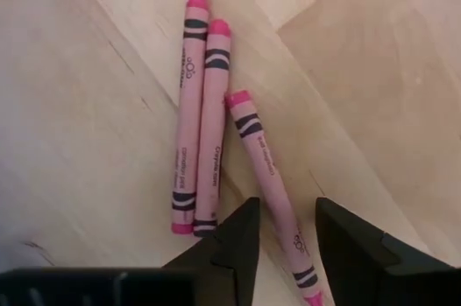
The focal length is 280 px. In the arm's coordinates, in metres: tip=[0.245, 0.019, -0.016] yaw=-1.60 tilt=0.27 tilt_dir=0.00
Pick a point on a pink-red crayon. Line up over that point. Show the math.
Pink-red crayon: at (241, 105)
Spot straight below the gripper: (291, 206)
Gap right in the image ≈ -0.019 m
Gap up in the image ≈ 0.037 m
Image right, in the arm's axes = (cos(yaw), sin(yaw)) = (cos(-1.60), sin(-1.60)) = (-0.029, -1.000)
Image up, in the arm's axes = (-sin(yaw), cos(yaw)) = (1.000, -0.029)
Move = gap right × image right + gap up × image up = -0.019 × (-0.029, -1.000) + 0.037 × (1.000, -0.029) = (0.038, 0.018) m
Target = tip + move = (0.245, 0.019) + (0.038, 0.018) = (0.283, 0.037) m
Distance to move = √(0.038² + 0.018²) = 0.042 m
Lined up before the move (within 0.02 m)? 0.042 ≥ 0.02, so no
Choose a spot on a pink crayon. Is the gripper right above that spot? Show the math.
Pink crayon: at (196, 20)
Spot straight below the gripper: (291, 206)
Gap right in the image ≈ -0.033 m
Gap up in the image ≈ 0.065 m
Image right, in the arm's axes = (cos(yaw), sin(yaw)) = (cos(-1.60), sin(-1.60)) = (-0.029, -1.000)
Image up, in the arm's axes = (-sin(yaw), cos(yaw)) = (1.000, -0.029)
Move = gap right × image right + gap up × image up = -0.033 × (-0.029, -1.000) + 0.065 × (1.000, -0.029) = (0.066, 0.031) m
Target = tip + move = (0.245, 0.019) + (0.066, 0.031) = (0.311, 0.050) m
Distance to move = √(0.066² + 0.031²) = 0.073 m
Lined up (within 0.02 m)? 0.073 ≥ 0.02, so no
